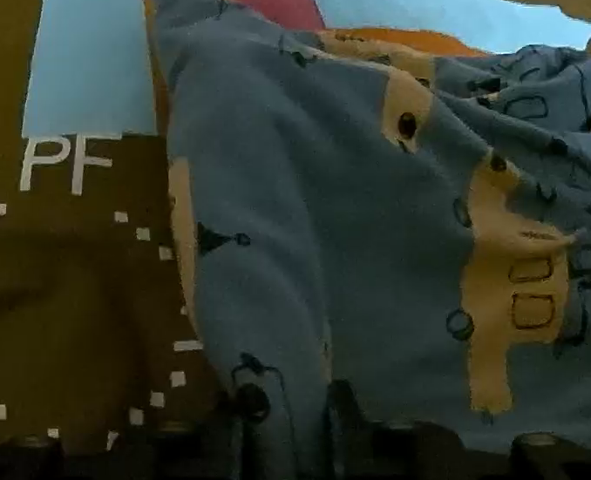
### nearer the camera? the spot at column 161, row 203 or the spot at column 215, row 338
the spot at column 215, row 338

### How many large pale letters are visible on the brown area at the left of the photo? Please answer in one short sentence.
There are two large pale letters.

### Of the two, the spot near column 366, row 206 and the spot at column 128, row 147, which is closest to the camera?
the spot near column 366, row 206

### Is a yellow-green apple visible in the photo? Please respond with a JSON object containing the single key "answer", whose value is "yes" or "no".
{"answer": "no"}

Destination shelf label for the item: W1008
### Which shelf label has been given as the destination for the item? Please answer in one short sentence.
The destination shelf label is W1008.

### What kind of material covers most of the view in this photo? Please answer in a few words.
Patterned, multicoloured fabric

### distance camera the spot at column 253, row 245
156 millimeters

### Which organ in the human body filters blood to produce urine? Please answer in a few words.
The kidney

